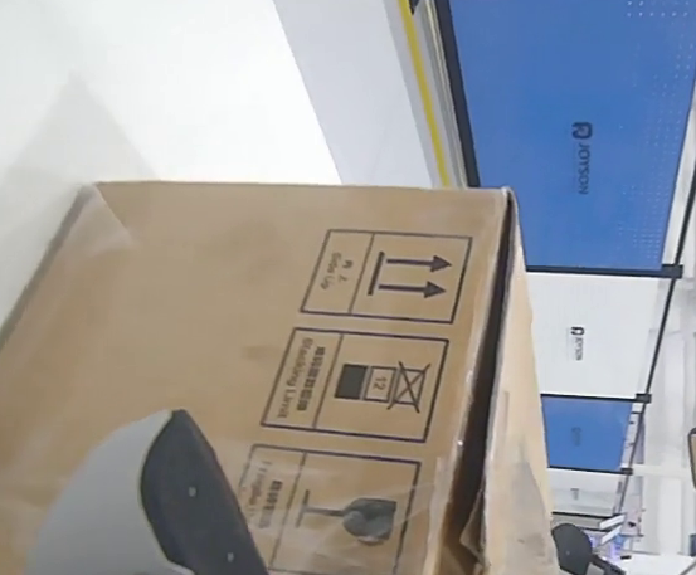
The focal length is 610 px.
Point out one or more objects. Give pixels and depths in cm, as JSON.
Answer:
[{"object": "box", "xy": [171, 308], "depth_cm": 21.1}]

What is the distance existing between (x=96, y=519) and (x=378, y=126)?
212.6cm

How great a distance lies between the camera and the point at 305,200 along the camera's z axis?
22.6 cm

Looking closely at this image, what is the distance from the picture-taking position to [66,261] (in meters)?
0.241

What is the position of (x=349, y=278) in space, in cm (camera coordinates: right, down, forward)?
(0.1, -0.3, 19.8)

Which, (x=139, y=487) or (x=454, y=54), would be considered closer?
(x=139, y=487)

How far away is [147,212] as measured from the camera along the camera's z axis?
24.4 cm

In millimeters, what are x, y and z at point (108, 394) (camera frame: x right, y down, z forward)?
(-70, 33, 197)

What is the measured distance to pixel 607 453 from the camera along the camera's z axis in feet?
14.527

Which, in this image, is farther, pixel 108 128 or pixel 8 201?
pixel 108 128

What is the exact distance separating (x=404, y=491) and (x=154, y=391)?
85mm

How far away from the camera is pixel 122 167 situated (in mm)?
283

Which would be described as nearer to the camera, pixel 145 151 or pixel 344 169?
pixel 145 151

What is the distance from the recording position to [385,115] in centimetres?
219.0

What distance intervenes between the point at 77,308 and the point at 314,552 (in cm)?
12.3

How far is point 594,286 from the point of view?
313.7 cm

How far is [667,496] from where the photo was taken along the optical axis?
573.4 cm

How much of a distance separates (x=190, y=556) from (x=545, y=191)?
291.4 cm
